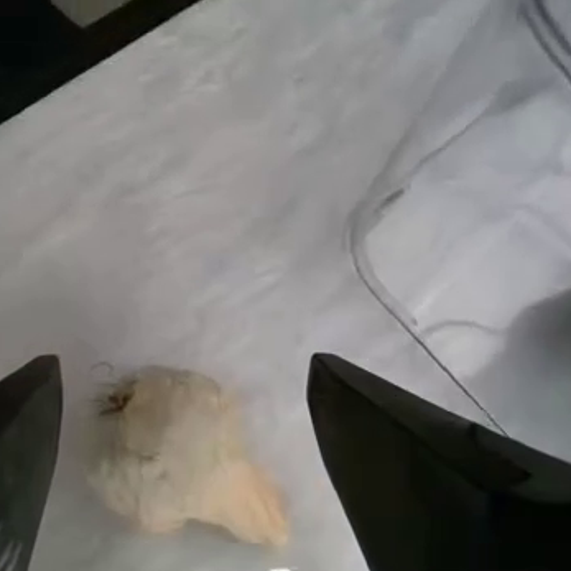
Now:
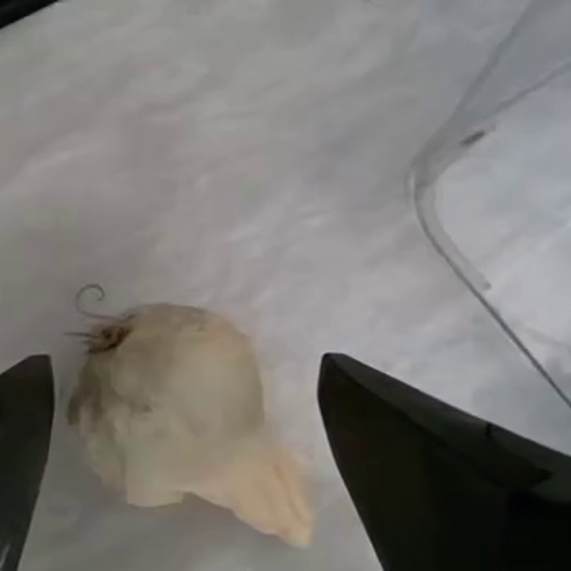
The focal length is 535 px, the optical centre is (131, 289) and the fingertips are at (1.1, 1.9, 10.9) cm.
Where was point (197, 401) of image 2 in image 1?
[189, 446]
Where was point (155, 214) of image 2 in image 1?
[138, 283]
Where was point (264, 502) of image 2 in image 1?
[247, 515]
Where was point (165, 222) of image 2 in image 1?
[146, 289]
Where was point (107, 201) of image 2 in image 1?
[96, 275]
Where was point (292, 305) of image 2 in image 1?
[258, 351]
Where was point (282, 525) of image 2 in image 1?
[263, 533]
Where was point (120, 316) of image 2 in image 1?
[122, 383]
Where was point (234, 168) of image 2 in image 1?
[200, 238]
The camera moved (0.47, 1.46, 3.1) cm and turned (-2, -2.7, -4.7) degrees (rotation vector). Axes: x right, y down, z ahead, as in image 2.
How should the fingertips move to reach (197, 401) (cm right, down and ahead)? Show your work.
Same point in image 1: (189, 446)
Lens distortion: small
With the camera's turn undone = (189, 446) rotated by (2, 2.7, 4.7) degrees = (202, 432)
Parallax in y = 432 - 401 = 31 px
Pixels from centre = 432 - 289 = 143 px
Depth = (focal length · move down - pixels from centre · move ahead) / parallax = (535 · 1.46 - 143 · 3.1) / 31 = (781.1 - 443.3) / 31 = 337.8 / 31 = 10.9 cm
Right of the camera = (x - centre x) · depth / focal length = (197 - 131) · 10.9 / 535 = 1.3 cm
Down from the camera = (y - centre y) · depth / focal length = (401 - 289) · 10.9 / 535 = 2.3 cm
From the fingertips = (right, down, depth) - fingertips = (1.3, 2.3, 10.9) - (1.1, 1.9, 10.9) = (0.2, 0.4, 0.0) cm
Would closing now pinch that exact spot? yes
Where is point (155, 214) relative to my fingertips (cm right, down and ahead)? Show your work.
Same point in image 1: (138, 283)
Lens distortion: small
With the camera's turn undone = (138, 283) rotated by (2, 2.7, 4.7) degrees = (164, 266)
Parallax in y = 266 - 214 = 52 px
Pixels from centre = 266 - 289 = -23 px
Depth = (focal length · move down - pixels from centre · move ahead) / parallax = (535 · 1.46 - (-23) · 3.1) / 52 = (781.1 - (-71.3)) / 52 = 852.4 / 52 = 16.4 cm
Right of the camera = (x - centre x) · depth / focal length = (155 - 131) · 16.4 / 535 = 0.7 cm
Down from the camera = (y - centre y) · depth / focal length = (214 - 289) · 16.4 / 535 = -2.3 cm
From the fingertips = (right, down, depth) - fingertips = (0.7, -2.3, 16.4) - (1.1, 1.9, 10.9) = (-0.4, -4.2, 5.5) cm
Would closing now pinch that exact spot? no
